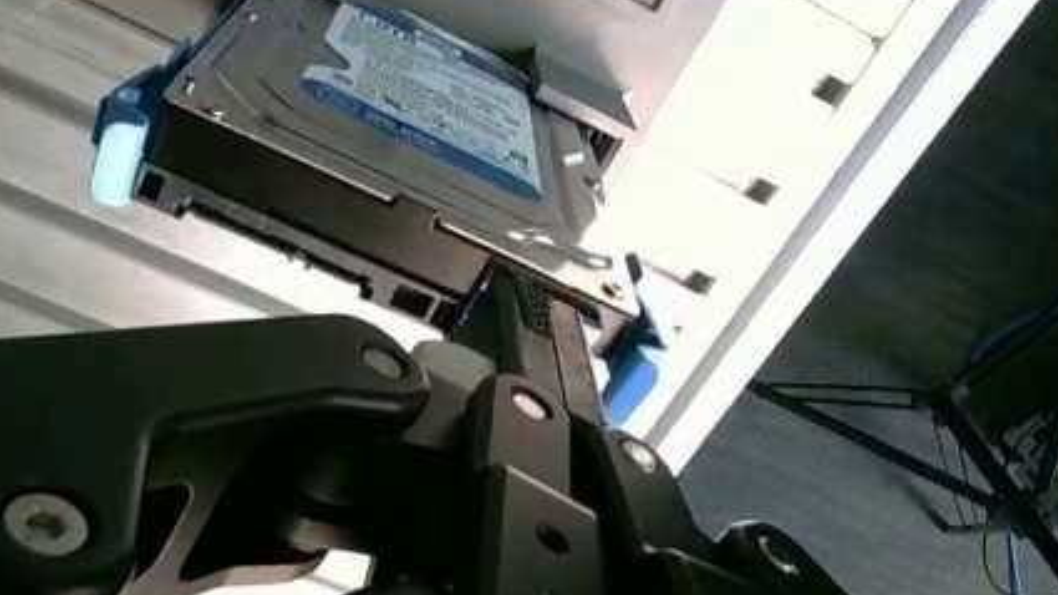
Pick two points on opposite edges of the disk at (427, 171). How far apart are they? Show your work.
Actual size ≈ 8.9 cm
Opposite edges: (184, 68), (585, 238)
Size in pixels = sqrt((585 - 184)^2 + (238 - 68)^2) = 436 px
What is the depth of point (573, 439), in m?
0.127
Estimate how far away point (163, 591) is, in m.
0.097
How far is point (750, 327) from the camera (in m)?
0.372
